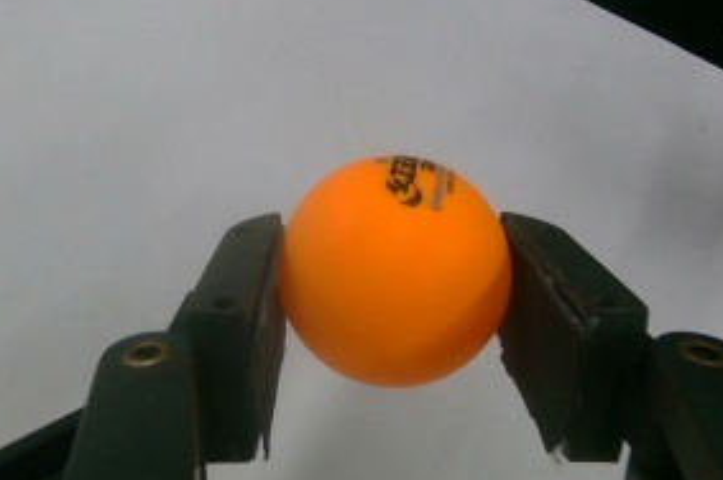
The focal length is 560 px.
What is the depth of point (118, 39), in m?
0.259
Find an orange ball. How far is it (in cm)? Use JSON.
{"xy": [397, 261], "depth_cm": 7.0}
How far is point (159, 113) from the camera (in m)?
0.236
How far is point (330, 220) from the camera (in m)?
0.074
